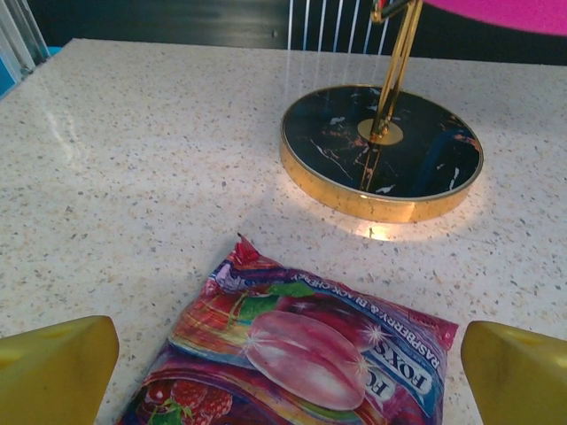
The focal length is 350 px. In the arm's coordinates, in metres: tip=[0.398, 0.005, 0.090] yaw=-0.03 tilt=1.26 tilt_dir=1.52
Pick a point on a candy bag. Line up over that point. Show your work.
Candy bag: at (310, 354)
Where the gripper would land: (280, 395)
Error right in the picture ~ 0.012 m
Error up in the picture ~ 0.015 m
Picture right, in the arm's axes = (cos(yaw), sin(yaw)) = (cos(-0.03), sin(-0.03)) = (1.000, -0.030)
Picture up, in the arm's axes = (-sin(yaw), cos(yaw)) = (0.030, 1.000)
Move = error right * picture right + error up * picture up = 0.012 * (1.000, -0.030) + 0.015 * (0.030, 1.000) = (0.012, 0.015) m
Target = tip + move = (0.398, 0.005) + (0.012, 0.015) = (0.410, 0.020) m
Length of the move = sqrt(0.012**2 + 0.015**2) = 0.019 m
Lined up before moving (within 0.02 m)? 0.019 < 0.02, so yes
